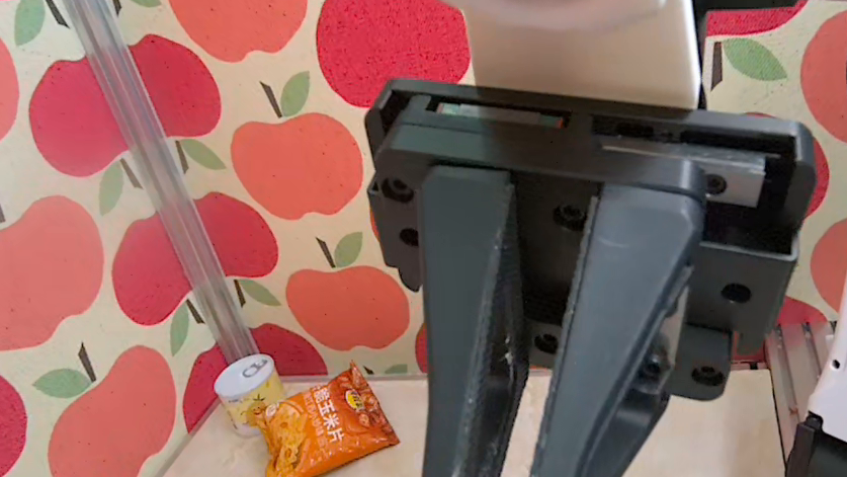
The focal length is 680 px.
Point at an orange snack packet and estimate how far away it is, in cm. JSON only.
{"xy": [330, 426], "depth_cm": 77.2}
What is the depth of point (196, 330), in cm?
96.6
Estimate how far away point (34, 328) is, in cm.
75.2
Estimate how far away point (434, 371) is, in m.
0.127
